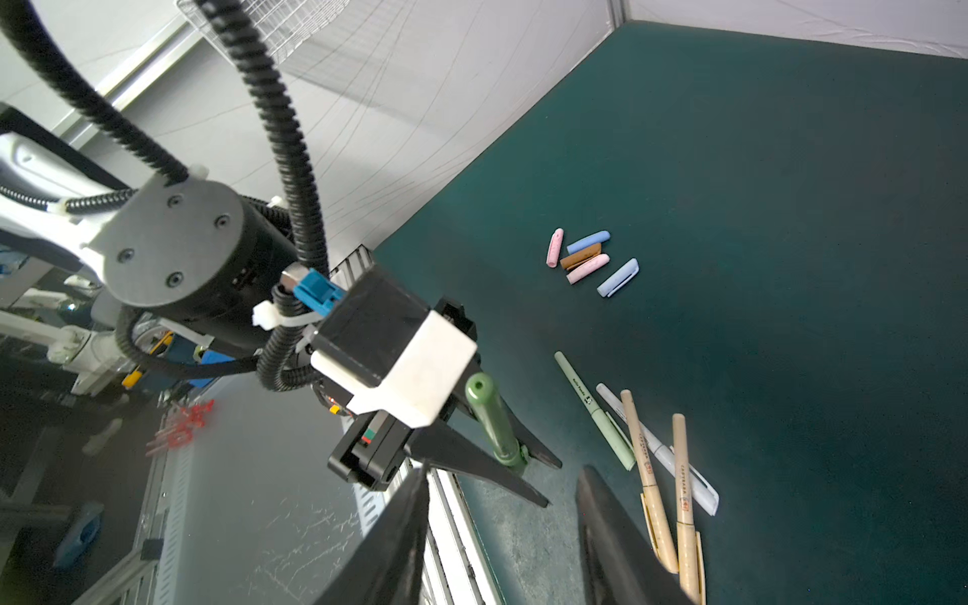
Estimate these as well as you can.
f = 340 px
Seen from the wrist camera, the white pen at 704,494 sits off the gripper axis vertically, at 183 millimeters down.
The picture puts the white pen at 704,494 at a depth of 285 millimeters.
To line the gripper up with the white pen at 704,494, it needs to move 171 millimeters right.
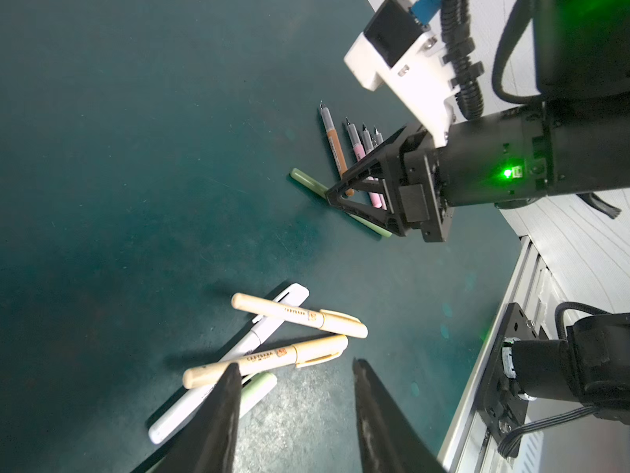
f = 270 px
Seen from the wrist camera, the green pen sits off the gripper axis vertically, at 8 millimeters up.
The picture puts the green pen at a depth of 275 millimeters.
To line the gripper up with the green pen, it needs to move 7 millimeters right.
